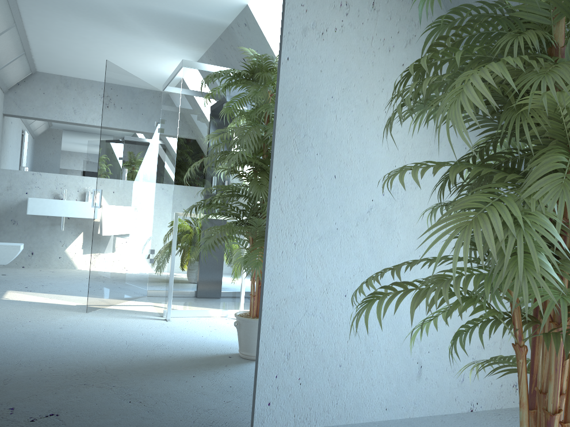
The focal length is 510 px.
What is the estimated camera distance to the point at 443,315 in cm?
152

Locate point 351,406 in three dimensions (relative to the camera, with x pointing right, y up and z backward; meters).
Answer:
(0.29, -0.85, -2.25)

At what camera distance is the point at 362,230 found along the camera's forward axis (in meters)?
2.25

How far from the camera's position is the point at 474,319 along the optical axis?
1.35 metres

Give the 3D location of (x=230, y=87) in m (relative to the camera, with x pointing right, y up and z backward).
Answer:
(-0.21, 0.50, -2.03)

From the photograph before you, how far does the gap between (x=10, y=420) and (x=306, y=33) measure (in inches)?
72.0

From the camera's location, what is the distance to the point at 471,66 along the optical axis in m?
1.27

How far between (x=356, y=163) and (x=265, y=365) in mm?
939

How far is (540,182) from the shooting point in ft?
3.26

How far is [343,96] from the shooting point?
220 centimetres

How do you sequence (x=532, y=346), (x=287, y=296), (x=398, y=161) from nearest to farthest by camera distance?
(x=532, y=346)
(x=287, y=296)
(x=398, y=161)

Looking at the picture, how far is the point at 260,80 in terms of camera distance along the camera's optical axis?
2.07 meters

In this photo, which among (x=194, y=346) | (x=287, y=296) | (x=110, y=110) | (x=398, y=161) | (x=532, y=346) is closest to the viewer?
(x=532, y=346)

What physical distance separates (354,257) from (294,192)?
0.40 meters

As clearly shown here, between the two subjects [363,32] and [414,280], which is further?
[363,32]

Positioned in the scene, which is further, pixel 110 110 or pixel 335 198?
pixel 335 198

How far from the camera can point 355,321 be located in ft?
7.37

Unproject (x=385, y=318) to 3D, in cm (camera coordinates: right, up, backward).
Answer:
(46, -48, -231)

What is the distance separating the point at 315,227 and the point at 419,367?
2.81 feet

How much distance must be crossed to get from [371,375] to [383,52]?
4.75 ft

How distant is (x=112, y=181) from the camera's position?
1.86 m

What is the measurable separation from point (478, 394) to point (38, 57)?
2432mm

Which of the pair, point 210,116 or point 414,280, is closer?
point 414,280
